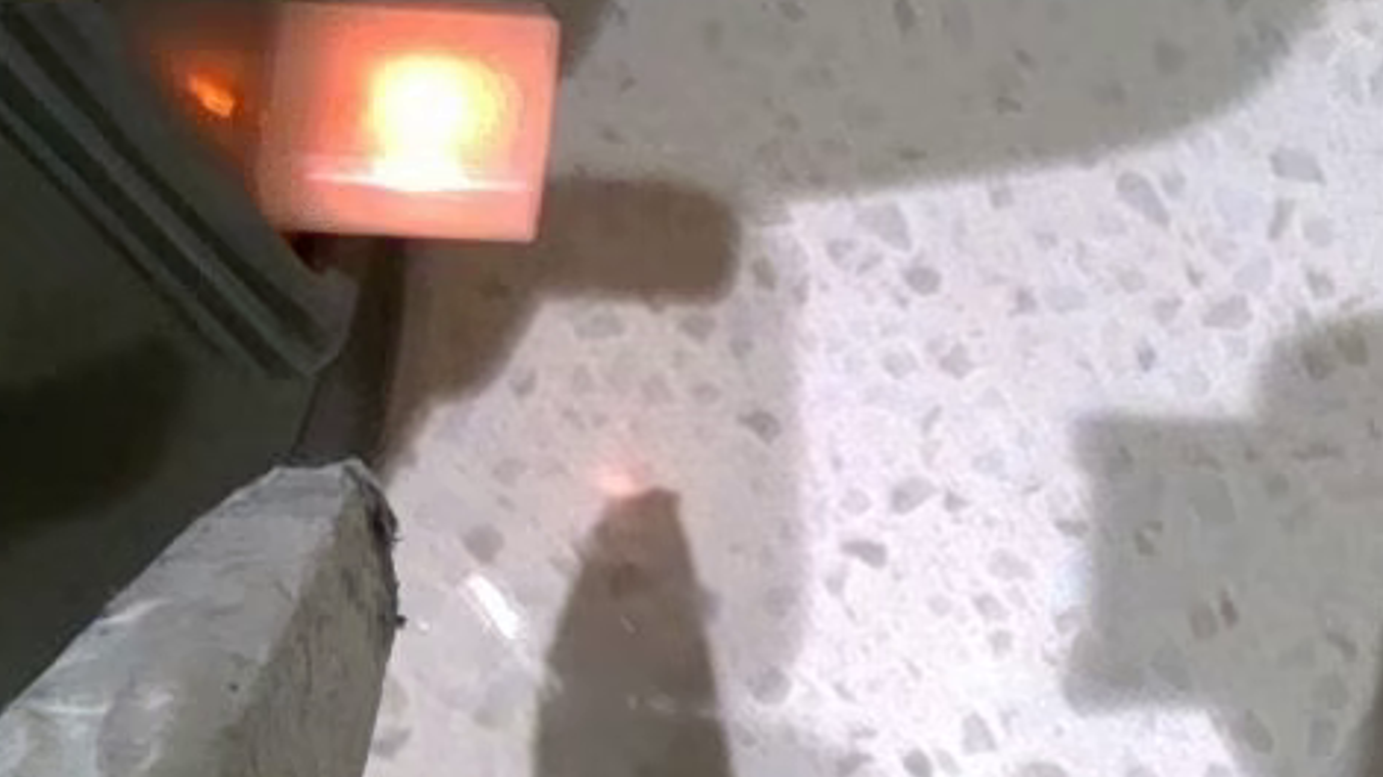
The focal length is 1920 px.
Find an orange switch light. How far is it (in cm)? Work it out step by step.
Position in the image: (407, 110)
Opposite edges: (398, 237), (413, 2)
Size in the image = √((413 − 398)² + (237 − 2)²) = 235 px
Real size ≈ 1.8 cm
Depth = focal length × real size / size in the image = 1920 × 1.8 / 235 = 14.7 cm
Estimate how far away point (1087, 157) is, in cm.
19.3
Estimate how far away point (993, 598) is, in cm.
18.2
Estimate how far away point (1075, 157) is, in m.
0.193
